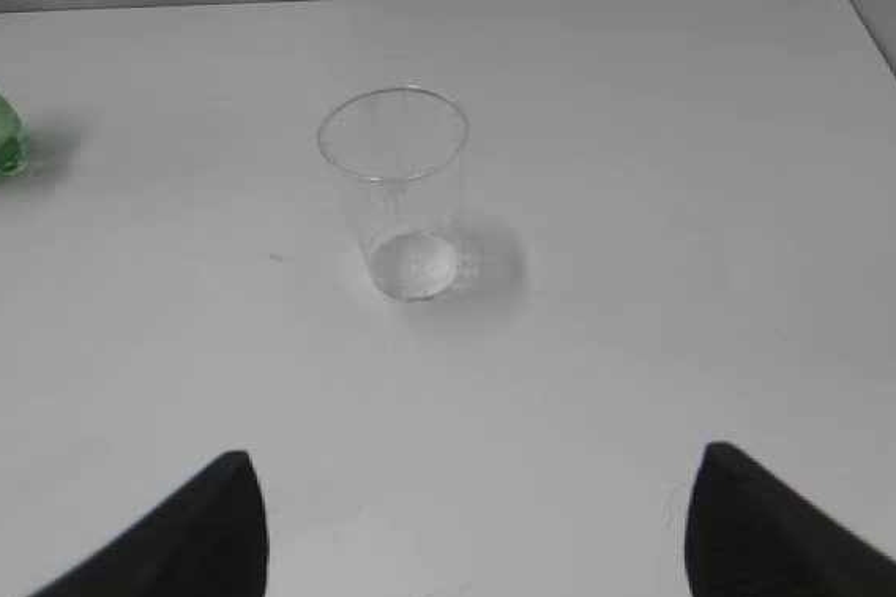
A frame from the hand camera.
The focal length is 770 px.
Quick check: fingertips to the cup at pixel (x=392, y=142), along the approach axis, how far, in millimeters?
319 mm from the fingertips.
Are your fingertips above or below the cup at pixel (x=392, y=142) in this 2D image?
In the 2D image, the fingertips are below the cup at pixel (x=392, y=142).
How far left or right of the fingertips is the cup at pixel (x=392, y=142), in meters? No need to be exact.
0.04 m to the left or so.
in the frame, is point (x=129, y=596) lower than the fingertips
Yes.
